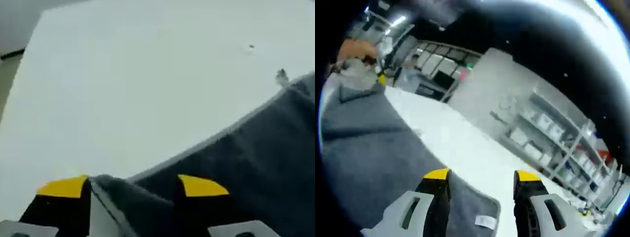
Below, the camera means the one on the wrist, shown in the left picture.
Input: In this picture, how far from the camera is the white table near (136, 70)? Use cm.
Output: Estimated at 32.5cm.
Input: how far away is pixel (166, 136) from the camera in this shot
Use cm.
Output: Looks like 23.6cm.
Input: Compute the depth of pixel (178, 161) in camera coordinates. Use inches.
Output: Estimated at 8.4in.
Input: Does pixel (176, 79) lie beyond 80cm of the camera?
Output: No.
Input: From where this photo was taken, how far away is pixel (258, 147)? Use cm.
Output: Approximately 21.8cm.
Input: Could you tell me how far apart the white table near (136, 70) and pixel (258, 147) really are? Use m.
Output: It's about 0.219m.
